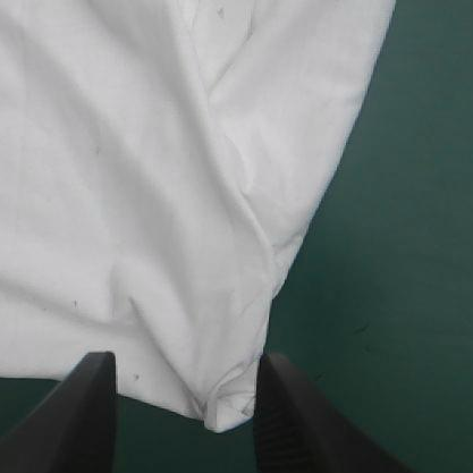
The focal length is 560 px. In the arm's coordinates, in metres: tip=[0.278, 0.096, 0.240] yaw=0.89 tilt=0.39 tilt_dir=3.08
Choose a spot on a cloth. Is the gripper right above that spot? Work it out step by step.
Cloth: at (58, 180)
Spot straight below the gripper: (253, 298)
Gap right in the image ≈ -0.102 m
Gap up in the image ≈ 0.056 m
Image right, in the arm's axes = (cos(yaw), sin(yaw)) = (cos(0.89), sin(0.89)) = (0.629, 0.777)
Image up, in the arm's axes = (-sin(yaw), cos(yaw)) = (-0.777, 0.629)
Move = gap right * image right + gap up * image up = -0.102 * (0.629, 0.777) + 0.056 * (-0.777, 0.629) = (-0.108, -0.044) m
Goal = tip + move = (0.278, 0.096) + (-0.108, -0.044) = (0.170, 0.052) m
Length of the move = sqrt((-0.108)^2 + (-0.044)^2) = 0.117 m
Lined up (within 0.02 m)? 0.117 >= 0.02, so no
